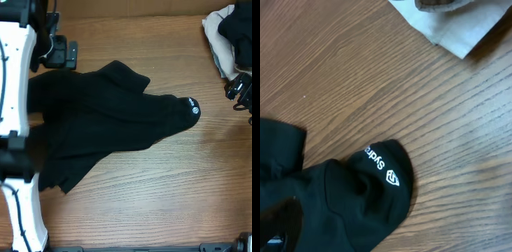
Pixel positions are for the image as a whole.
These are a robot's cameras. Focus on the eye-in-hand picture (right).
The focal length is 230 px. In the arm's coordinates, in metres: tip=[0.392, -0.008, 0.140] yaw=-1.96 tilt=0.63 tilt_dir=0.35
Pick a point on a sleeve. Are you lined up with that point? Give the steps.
Sleeve: pixel (385, 172)
Spot straight below the gripper: (473, 163)
Error right in the image: about -0.093 m
Error up in the image: about -0.015 m
Image right, in the arm's axes = (cos(yaw), sin(yaw)) = (cos(-1.96), sin(-1.96)) = (-0.379, -0.925)
Image up, in the arm's axes = (-sin(yaw), cos(yaw)) = (0.925, -0.379)
Move = error right * image right + error up * image up = -0.093 * (-0.379, -0.925) + (-0.015) * (0.925, -0.379) = (0.021, 0.092) m
Target = tip + move = (0.392, -0.008) + (0.021, 0.092) = (0.413, 0.084) m
Distance to move = sqrt(0.021^2 + 0.092^2) = 0.094 m
Lined up (within 0.02 m)? 0.094 >= 0.02, so no
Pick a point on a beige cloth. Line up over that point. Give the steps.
Beige cloth: pixel (458, 31)
Spot straight below the gripper: (473, 163)
Error right in the image: about -0.003 m
Error up in the image: about 0.113 m
Image right, in the arm's axes = (cos(yaw), sin(yaw)) = (cos(-1.96), sin(-1.96)) = (-0.379, -0.925)
Image up, in the arm's axes = (-sin(yaw), cos(yaw)) = (0.925, -0.379)
Move = error right * image right + error up * image up = -0.003 * (-0.379, -0.925) + 0.113 * (0.925, -0.379) = (0.106, -0.040) m
Target = tip + move = (0.392, -0.008) + (0.106, -0.040) = (0.498, -0.048) m
Distance to move = sqrt(0.106^2 + (-0.040)^2) = 0.113 m
Lined up already (within 0.02 m)? 0.113 >= 0.02, so no
